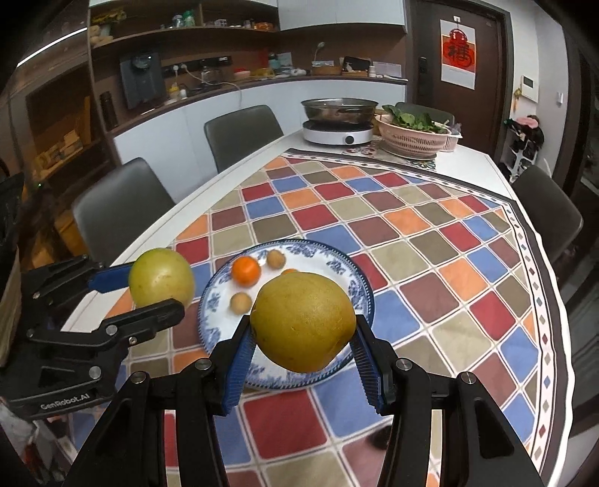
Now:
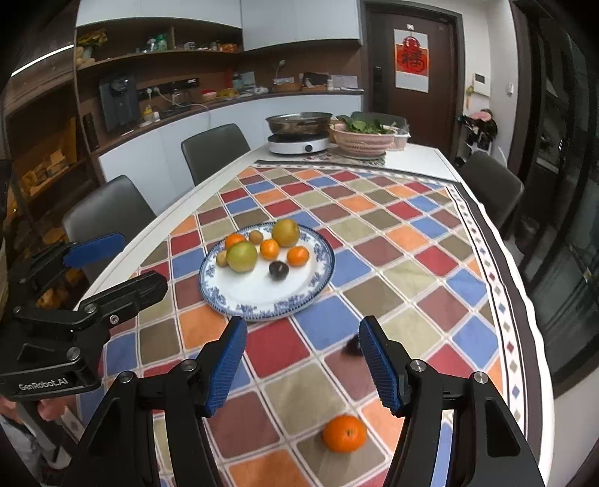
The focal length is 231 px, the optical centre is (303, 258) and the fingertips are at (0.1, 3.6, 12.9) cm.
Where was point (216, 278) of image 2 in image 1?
[219, 315]
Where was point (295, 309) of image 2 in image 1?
[315, 382]
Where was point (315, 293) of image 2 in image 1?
[344, 361]
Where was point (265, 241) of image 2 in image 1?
[285, 270]
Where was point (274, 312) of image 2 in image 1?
[287, 382]
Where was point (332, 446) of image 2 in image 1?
out of view
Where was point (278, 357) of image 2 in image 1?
[286, 438]
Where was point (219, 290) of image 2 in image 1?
[221, 333]
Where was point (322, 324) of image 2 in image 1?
[349, 403]
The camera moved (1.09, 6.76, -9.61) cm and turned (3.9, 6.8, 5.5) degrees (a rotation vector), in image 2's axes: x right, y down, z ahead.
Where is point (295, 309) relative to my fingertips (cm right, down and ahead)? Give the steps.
In image 1: (315, 382)
Lens distortion: too large to triangulate
Estimated depth ≈ 28.5 cm
Right of the camera ≈ -1.0 cm
Down from the camera ≈ 6.5 cm
From the fingertips = (right, down, depth) − fingertips = (-1.0, 6.5, 28.5) − (0.1, 3.6, 12.9) = (-1.1, 2.9, 15.6) cm
If I closed now, would that point be between the fingertips? no
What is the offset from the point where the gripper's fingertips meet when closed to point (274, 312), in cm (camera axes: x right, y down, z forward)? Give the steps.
In image 1: (287, 382)
Lens distortion: too large to triangulate
Estimated depth ≈ 28.6 cm
Right of the camera ≈ -3.5 cm
Down from the camera ≈ 6.9 cm
From the fingertips = (right, down, depth) − fingertips = (-3.5, 6.9, 28.6) − (0.1, 3.6, 12.9) = (-3.6, 3.3, 15.7) cm
If I closed now, would that point be between the fingertips? no
